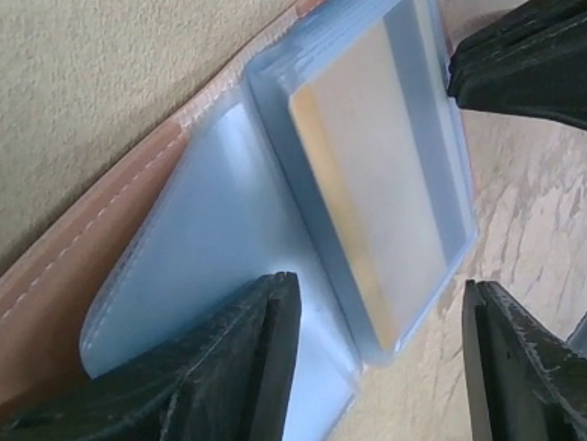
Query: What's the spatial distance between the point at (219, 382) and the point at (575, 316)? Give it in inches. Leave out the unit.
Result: 14.8
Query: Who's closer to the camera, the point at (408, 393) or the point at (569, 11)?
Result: point at (569, 11)
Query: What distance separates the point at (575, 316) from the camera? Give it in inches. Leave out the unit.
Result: 16.3
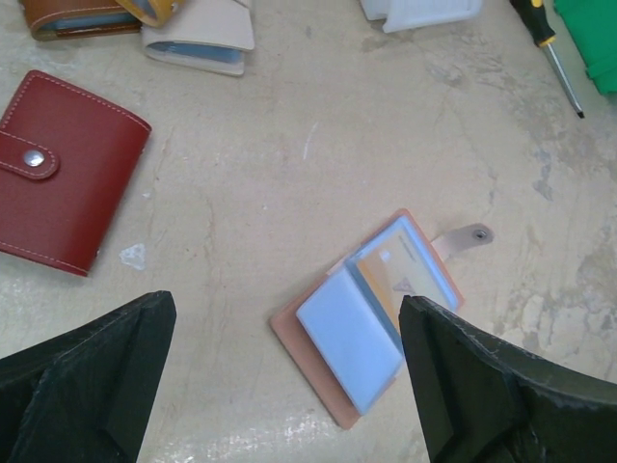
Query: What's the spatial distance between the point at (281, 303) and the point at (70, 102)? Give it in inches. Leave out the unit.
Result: 7.4
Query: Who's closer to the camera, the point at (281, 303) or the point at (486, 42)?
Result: point at (281, 303)
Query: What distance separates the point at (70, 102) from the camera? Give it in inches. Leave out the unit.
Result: 9.7
